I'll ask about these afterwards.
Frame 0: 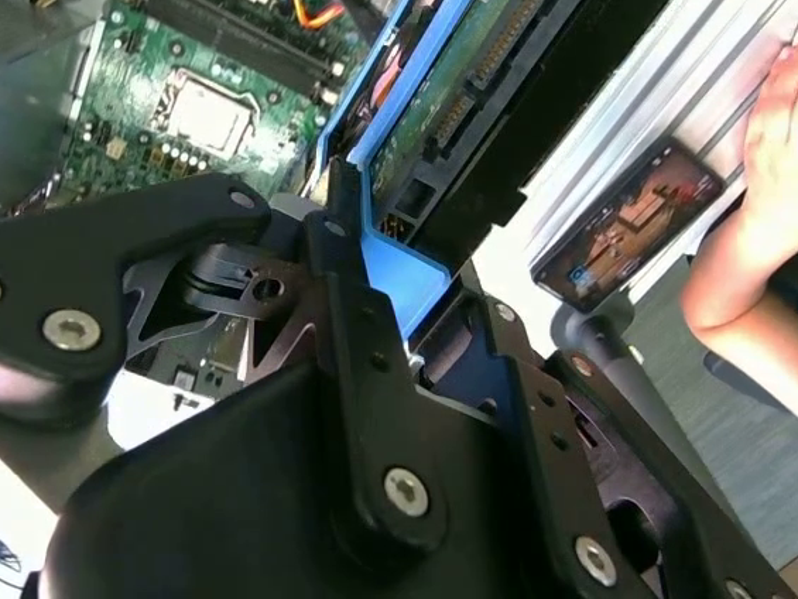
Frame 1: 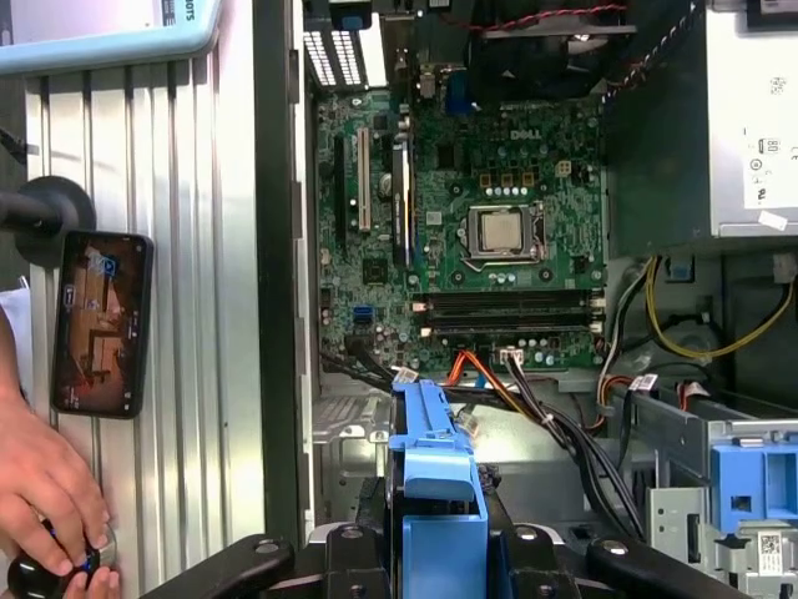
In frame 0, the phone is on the right.
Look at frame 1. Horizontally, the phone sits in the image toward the left.
